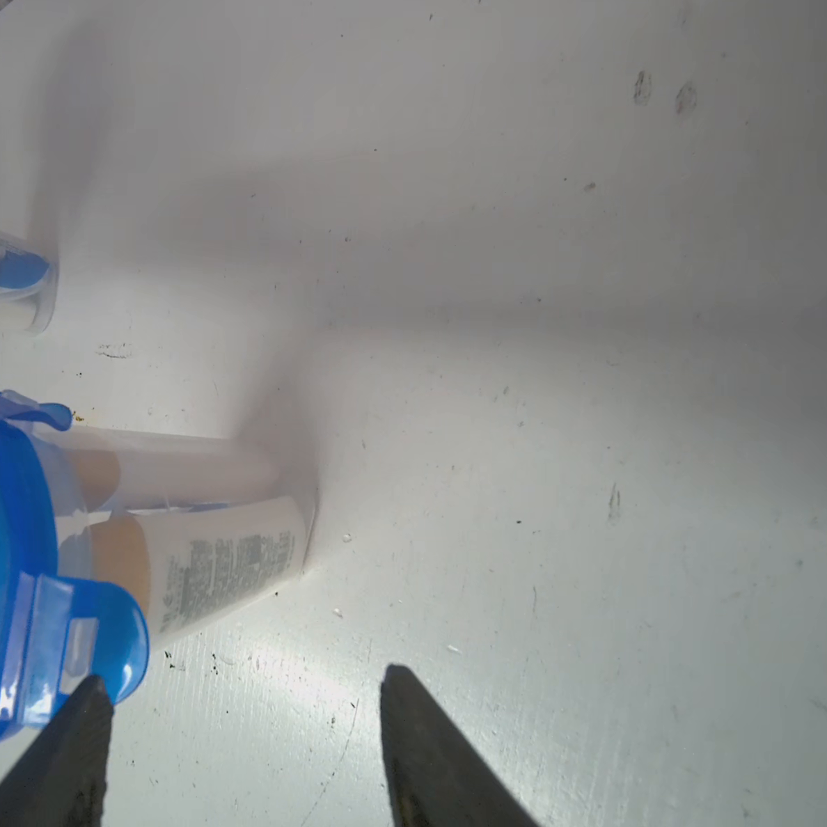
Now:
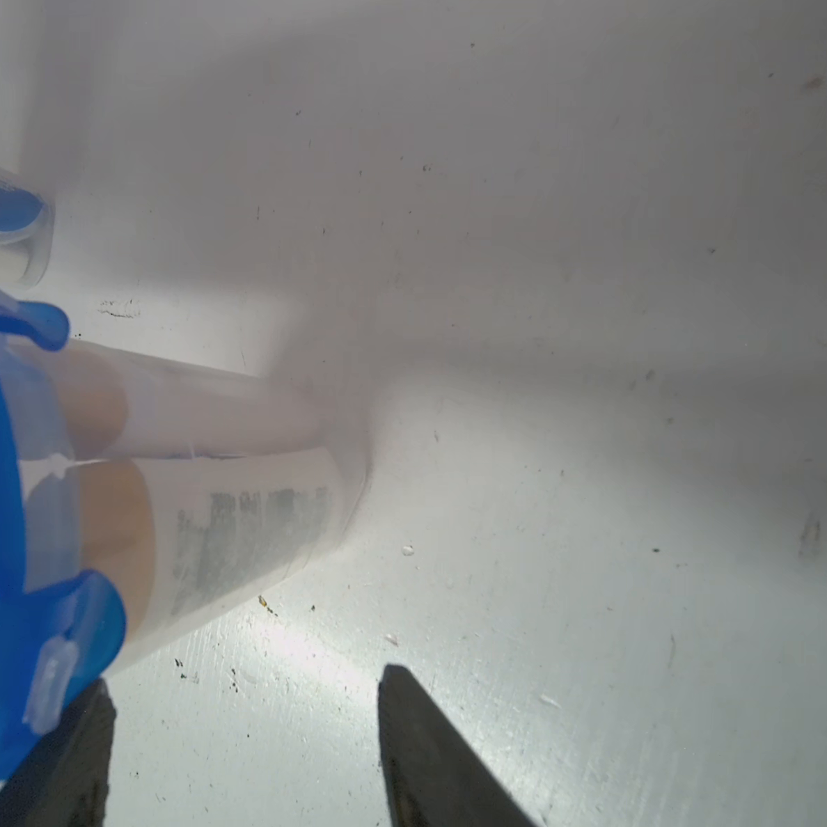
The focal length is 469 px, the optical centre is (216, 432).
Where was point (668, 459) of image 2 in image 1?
[523, 453]
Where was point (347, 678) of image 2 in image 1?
[305, 651]
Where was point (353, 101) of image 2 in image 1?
[293, 188]
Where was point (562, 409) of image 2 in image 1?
[450, 419]
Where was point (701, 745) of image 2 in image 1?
[561, 672]
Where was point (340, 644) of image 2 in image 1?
[299, 622]
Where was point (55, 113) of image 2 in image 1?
[58, 189]
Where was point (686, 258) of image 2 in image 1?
[525, 305]
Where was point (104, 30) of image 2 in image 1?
[99, 125]
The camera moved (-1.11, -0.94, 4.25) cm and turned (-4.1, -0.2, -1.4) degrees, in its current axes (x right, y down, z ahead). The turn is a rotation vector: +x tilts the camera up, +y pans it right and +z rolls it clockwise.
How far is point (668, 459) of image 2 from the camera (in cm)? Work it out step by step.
Same point in image 1: (523, 453)
Lens distortion: small
Corrected for the turn = (523, 453) rotated by (4.1, 0.2, 1.4) degrees = (525, 427)
Parallax in x = 525 − 668 = -143 px
Pixels from centre = 525 − 216 = 309 px
Depth = (focal length × move right − pixels from centre × move ahead) ÷ parallax = (469 × (-1.11) − 309 × 4.25) ÷ (-143) = (-520.59 − 1313.25) ÷ (-143) = -1833.84 ÷ (-143) = 12.8 cm
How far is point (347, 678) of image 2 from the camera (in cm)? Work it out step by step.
Same point in image 1: (305, 651)
Lens distortion: small, but non-square pixels can throw off triangulation
Depth by eye ≈ 18.1 cm
